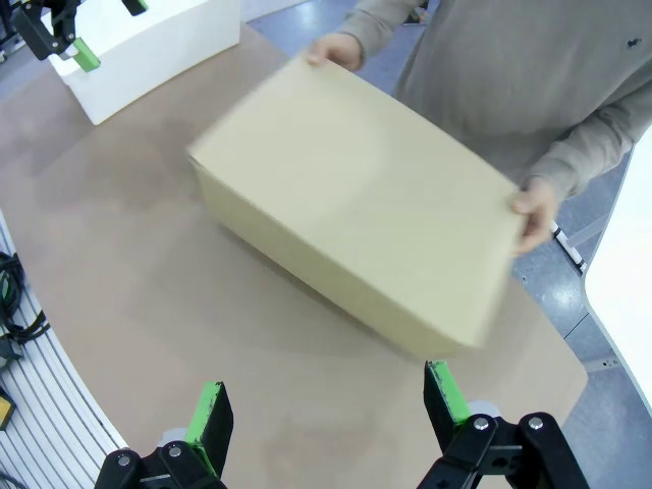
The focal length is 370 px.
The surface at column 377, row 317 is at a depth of 0.417m.
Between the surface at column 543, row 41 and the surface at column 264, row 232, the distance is 0.438m.
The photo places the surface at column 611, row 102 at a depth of 0.409m.
